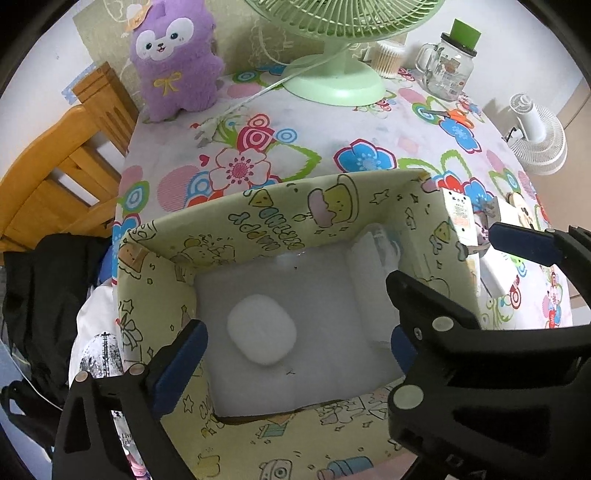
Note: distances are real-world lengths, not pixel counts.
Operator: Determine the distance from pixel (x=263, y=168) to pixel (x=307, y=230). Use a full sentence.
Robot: Pixel (x=263, y=168) and pixel (x=307, y=230) sit about 0.123 m from each other.
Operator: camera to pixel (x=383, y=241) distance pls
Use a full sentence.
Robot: In this image, the depth of pixel (x=383, y=241) is roughly 0.150 m.
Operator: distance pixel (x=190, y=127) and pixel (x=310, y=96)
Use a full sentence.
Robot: Taking depth into account, pixel (x=190, y=127) and pixel (x=310, y=96) are 0.181 m apart.
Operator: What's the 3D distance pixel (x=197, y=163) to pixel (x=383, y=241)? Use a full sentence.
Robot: Measured point to point, pixel (x=197, y=163) and pixel (x=383, y=241) are 0.228 m apart.
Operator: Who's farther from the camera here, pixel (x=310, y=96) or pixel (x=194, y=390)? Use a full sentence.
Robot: Of the two, pixel (x=310, y=96) and pixel (x=194, y=390), the farther is pixel (x=310, y=96).
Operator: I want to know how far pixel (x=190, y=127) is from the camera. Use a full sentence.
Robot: The distance between the camera and pixel (x=190, y=127) comes out to 0.263 m.
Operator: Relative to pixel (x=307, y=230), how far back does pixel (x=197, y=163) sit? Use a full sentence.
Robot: Depth-wise, pixel (x=197, y=163) exceeds pixel (x=307, y=230) by 0.088 m.
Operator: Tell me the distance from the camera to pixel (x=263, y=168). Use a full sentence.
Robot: The z-distance from the camera to pixel (x=263, y=168) is 0.235 m.
